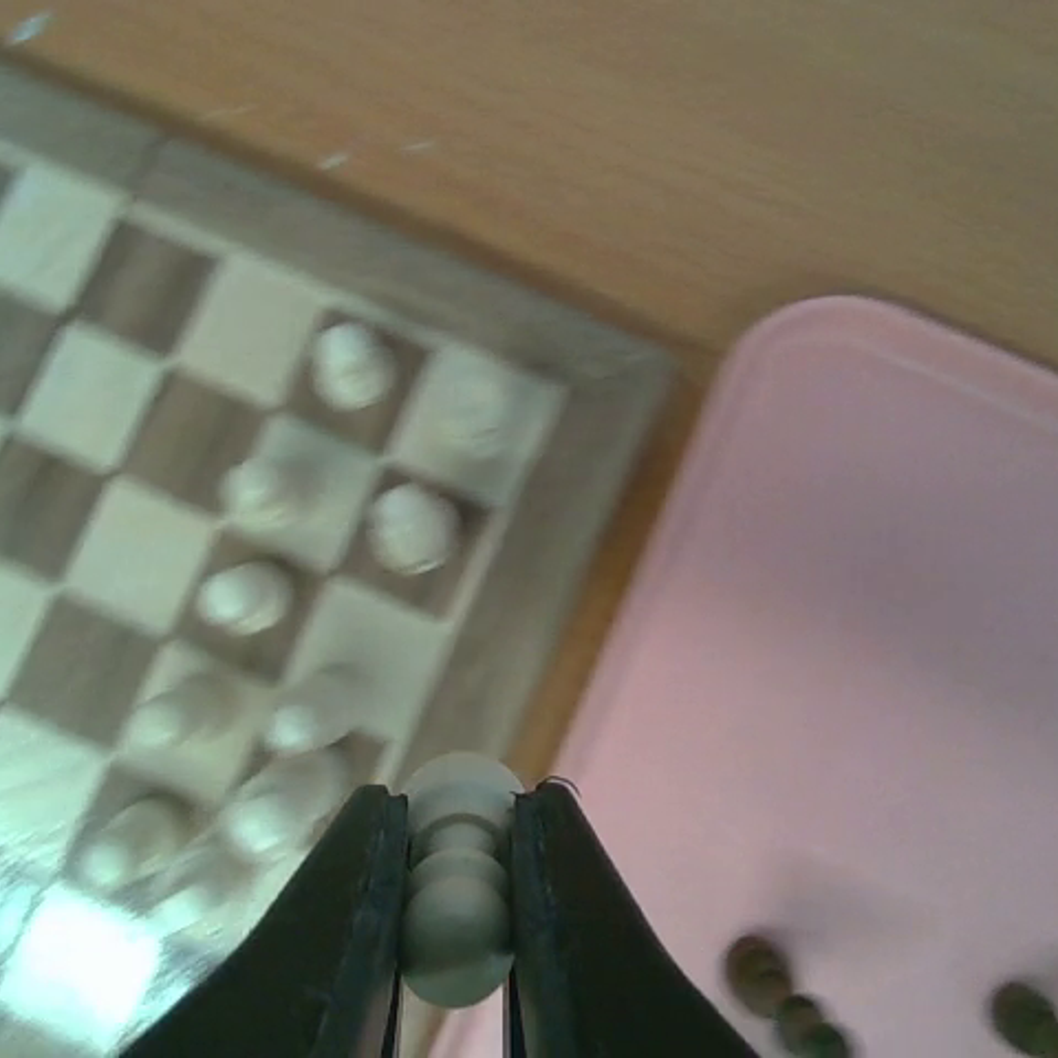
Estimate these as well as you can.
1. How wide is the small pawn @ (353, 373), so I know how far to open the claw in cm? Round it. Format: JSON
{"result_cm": 2}
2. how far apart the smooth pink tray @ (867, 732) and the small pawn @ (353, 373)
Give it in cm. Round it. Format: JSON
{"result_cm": 16}
